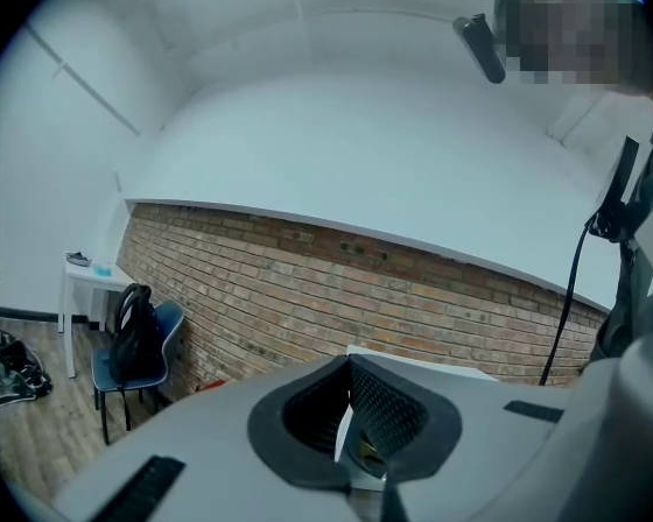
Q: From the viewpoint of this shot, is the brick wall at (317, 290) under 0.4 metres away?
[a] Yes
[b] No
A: [b] No
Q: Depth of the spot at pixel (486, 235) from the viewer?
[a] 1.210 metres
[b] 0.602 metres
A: [b] 0.602 metres
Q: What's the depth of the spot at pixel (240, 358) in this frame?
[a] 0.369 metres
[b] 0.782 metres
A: [b] 0.782 metres
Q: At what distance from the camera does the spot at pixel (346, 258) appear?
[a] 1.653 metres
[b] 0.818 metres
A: [b] 0.818 metres
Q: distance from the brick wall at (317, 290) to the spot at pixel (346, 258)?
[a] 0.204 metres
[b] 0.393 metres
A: [a] 0.204 metres
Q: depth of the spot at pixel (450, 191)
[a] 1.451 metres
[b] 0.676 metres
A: [b] 0.676 metres
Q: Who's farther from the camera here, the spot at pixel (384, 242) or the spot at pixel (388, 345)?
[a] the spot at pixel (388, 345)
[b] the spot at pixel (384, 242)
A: [b] the spot at pixel (384, 242)
